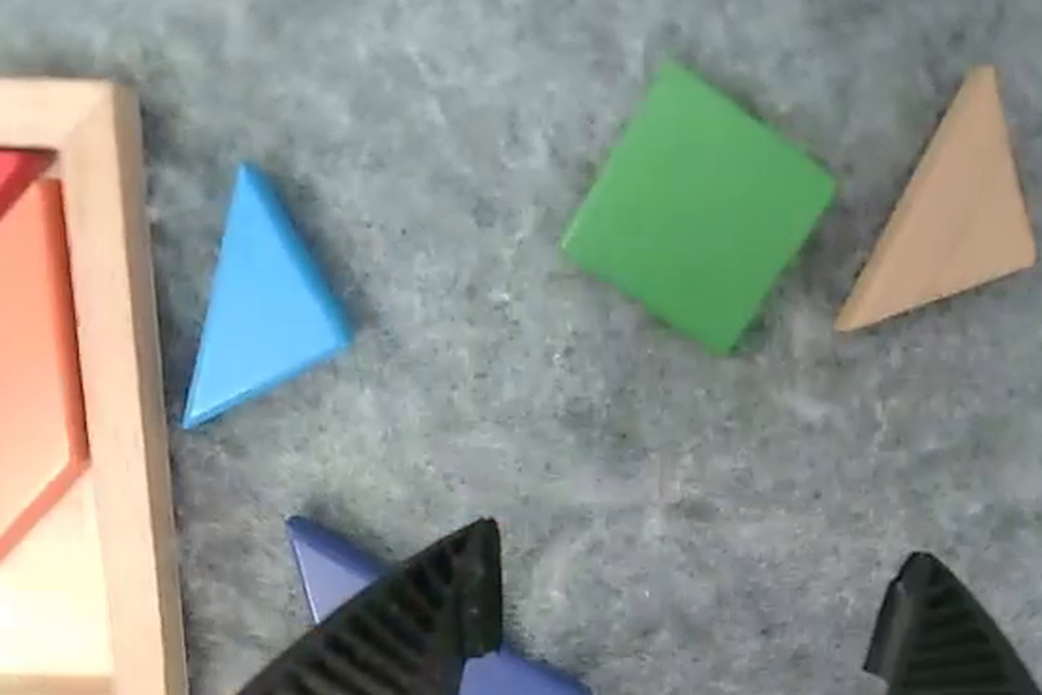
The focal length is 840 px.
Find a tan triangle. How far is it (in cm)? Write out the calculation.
Position in the image: (947, 209)
Edge pixels: (904, 192), (1033, 260)
Span in the image = √((1033 - 904)² + (260 - 192)²) = 146 px
Actual span ≈ 2.7 cm
Depth = focal length × actual span / span in the image = 840 × 2.7 / 146 = 15.5 cm
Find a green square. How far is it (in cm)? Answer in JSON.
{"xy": [697, 205], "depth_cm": 14.9}
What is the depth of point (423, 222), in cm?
15.6
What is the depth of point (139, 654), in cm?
16.1
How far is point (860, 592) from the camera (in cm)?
17.5
